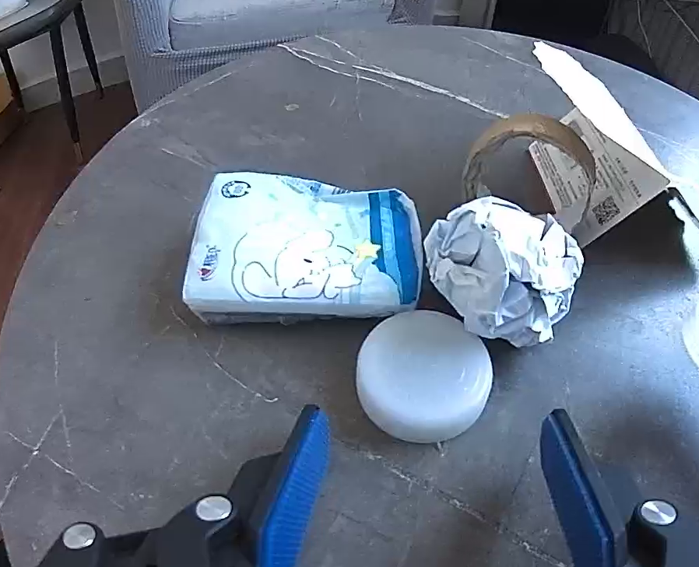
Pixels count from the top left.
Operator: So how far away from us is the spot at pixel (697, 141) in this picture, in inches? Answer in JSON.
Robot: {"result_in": 9.6}
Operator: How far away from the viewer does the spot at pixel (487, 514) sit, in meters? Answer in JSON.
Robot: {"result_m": 0.113}
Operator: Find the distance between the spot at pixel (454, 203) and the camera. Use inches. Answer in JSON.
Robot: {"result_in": 7.6}
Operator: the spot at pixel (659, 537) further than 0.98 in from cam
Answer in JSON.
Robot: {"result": true}
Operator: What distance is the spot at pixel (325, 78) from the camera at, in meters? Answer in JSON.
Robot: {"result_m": 0.266}
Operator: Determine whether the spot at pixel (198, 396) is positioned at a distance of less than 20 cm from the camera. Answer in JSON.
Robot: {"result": true}
